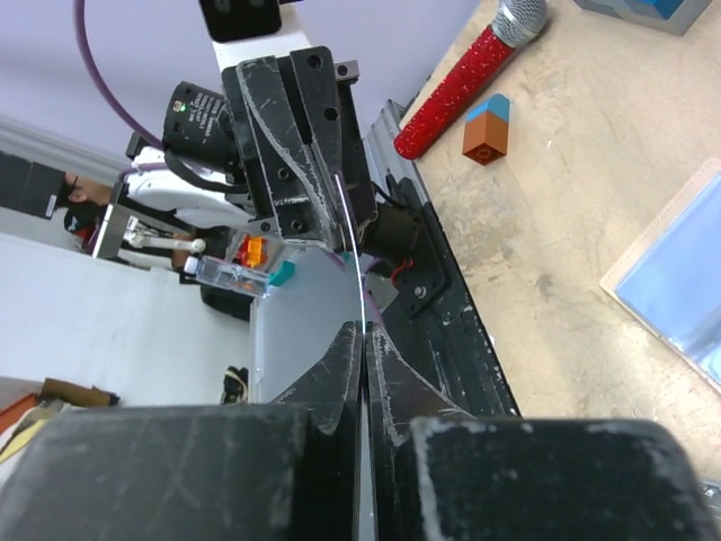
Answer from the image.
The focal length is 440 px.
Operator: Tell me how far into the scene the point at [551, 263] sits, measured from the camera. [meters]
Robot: I'd say 0.360 m.
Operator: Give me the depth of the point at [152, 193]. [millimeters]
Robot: Roughly 488 mm.
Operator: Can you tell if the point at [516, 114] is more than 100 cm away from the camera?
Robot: no
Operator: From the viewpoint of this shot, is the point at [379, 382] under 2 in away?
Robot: no
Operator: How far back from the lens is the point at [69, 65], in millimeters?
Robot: 607 mm from the camera.
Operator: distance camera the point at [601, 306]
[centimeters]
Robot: The point at [601, 306] sits about 31.3 cm away.
